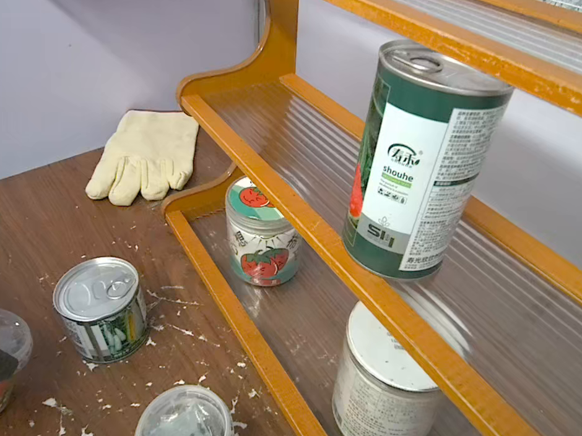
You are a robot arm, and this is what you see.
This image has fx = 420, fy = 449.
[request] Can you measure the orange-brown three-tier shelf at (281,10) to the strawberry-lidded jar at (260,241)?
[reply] ~237 millimetres
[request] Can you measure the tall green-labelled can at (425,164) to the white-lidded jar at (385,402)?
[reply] ~154 millimetres
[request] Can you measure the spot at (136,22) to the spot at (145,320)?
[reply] ~485 millimetres
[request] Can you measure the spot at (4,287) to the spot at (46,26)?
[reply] ~364 millimetres
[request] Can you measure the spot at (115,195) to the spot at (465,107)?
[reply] ~486 millimetres
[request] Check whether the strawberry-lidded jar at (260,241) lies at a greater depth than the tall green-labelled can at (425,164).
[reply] yes
